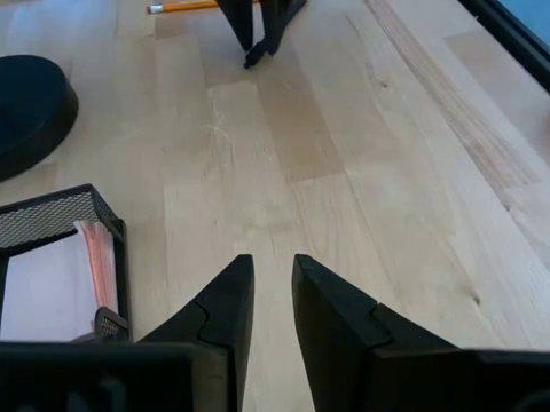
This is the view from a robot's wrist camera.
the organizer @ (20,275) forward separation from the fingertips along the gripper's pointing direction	12.8cm
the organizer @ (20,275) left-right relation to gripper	Left
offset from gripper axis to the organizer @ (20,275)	Left 16.3cm, then down 7.5cm
